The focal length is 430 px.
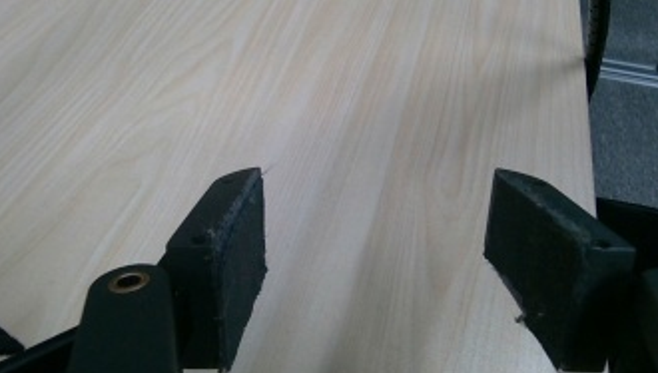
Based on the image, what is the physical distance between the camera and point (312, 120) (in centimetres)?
25.6

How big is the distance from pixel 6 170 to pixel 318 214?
0.174 meters

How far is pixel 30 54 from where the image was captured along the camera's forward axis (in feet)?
0.977

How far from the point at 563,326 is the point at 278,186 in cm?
17.0

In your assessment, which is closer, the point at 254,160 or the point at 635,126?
the point at 254,160

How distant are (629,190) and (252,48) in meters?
1.073

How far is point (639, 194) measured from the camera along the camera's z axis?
1.016 metres

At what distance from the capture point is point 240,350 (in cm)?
18.2

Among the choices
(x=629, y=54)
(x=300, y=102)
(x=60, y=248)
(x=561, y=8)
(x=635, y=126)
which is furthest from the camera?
(x=629, y=54)

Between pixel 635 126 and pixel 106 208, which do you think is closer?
pixel 106 208

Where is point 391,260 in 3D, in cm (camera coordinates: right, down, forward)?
(2.9, 3.4, 20.3)

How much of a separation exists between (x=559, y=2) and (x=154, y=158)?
0.307 meters

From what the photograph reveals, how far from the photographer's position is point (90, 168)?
0.239 meters

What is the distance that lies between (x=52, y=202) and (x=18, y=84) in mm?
107

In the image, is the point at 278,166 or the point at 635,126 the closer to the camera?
the point at 278,166

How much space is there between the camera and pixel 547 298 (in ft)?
0.261

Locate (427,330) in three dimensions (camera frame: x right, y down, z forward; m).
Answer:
(0.042, 0.061, 0.183)

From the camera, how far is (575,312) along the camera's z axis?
0.235ft

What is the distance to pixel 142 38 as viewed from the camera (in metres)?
0.305

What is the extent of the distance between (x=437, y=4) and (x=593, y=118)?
106.2 cm

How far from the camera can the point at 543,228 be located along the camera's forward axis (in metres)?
0.081

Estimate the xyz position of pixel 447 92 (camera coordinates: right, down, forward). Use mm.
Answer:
(74, -58, 266)

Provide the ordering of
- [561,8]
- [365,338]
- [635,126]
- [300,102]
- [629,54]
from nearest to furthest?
[365,338], [300,102], [561,8], [635,126], [629,54]
